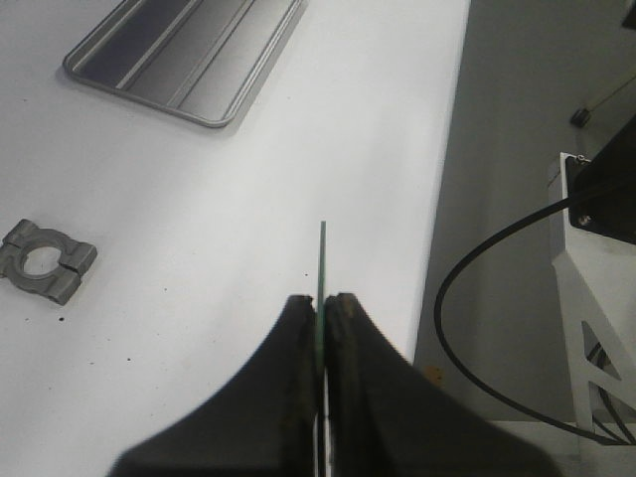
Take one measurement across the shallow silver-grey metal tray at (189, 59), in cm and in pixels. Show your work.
Actual size ~ 17.5 cm
Opposite edges: (64, 63), (271, 63)
Apparent size = 271 - 64 = 207 px
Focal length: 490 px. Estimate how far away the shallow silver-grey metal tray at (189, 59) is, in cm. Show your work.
Depth = focal length * actual size / apparent size = 490 * 17.5 / 207 = 41.4 cm
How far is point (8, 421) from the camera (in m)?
0.258
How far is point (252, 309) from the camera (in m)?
0.318
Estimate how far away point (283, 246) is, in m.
0.349
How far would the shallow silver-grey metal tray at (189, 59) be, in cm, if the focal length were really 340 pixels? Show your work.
Depth = focal length * actual size / apparent size = 340 * 17.5 / 207 = 28.7 cm
